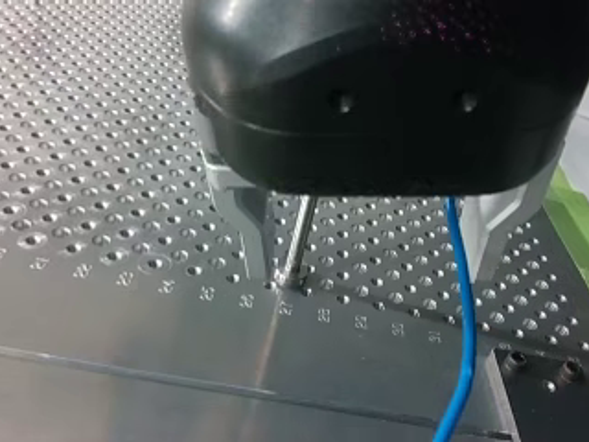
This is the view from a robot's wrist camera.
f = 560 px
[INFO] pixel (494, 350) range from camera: 281 millimetres.
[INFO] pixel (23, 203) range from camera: 310 millimetres.
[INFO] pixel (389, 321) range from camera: 291 millimetres.
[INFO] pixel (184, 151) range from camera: 390 millimetres.
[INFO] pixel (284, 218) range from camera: 348 millimetres.
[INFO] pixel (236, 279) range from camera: 296 millimetres.
